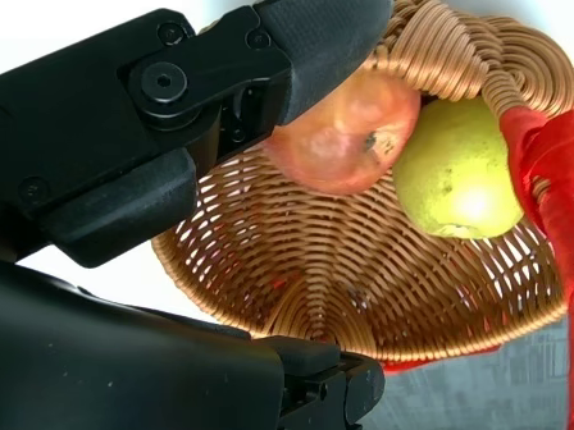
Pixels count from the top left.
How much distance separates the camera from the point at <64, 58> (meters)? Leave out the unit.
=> 0.076
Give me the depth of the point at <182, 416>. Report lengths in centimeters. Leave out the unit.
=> 6.7
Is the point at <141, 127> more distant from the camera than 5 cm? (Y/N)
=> Y
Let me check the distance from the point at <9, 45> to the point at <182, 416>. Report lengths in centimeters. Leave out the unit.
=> 24.2
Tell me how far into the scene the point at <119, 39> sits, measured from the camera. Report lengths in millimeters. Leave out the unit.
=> 80
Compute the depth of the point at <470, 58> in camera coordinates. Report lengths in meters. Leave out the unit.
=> 0.164
